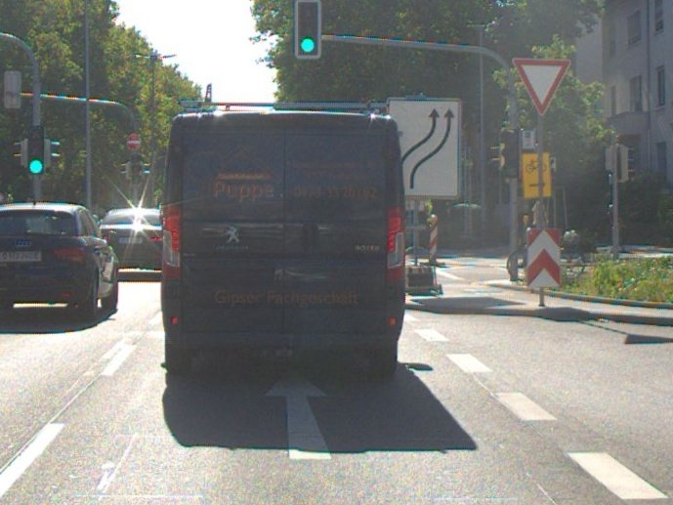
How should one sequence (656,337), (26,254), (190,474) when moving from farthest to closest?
(26,254), (656,337), (190,474)

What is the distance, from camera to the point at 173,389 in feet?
41.3

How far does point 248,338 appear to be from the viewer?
12630mm

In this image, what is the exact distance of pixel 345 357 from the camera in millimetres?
13588

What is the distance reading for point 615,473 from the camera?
29.6 ft

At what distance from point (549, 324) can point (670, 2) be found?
51.6 meters

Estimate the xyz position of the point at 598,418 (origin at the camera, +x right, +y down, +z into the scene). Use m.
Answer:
(1.84, 1.11, 11.23)

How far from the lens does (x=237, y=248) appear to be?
12585 mm

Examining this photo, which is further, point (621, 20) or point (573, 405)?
point (621, 20)

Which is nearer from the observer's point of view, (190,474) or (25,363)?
(190,474)

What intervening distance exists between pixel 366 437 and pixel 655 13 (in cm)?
6372

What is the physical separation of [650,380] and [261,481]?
17.7 feet

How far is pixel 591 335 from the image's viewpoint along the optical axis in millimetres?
17211

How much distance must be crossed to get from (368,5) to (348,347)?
2560 inches

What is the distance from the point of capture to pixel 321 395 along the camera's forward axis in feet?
40.7

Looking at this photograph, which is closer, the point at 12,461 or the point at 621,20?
the point at 12,461

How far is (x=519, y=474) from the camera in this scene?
9.01 m

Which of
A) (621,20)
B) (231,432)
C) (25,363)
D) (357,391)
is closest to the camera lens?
(231,432)

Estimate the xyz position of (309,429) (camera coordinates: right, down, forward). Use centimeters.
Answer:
(-18, 112, 1060)

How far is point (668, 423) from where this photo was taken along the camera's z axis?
10908mm

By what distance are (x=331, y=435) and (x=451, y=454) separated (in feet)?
3.65

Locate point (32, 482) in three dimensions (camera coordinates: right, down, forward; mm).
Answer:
(-1653, 1189, 8599)

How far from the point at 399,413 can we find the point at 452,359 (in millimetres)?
3759
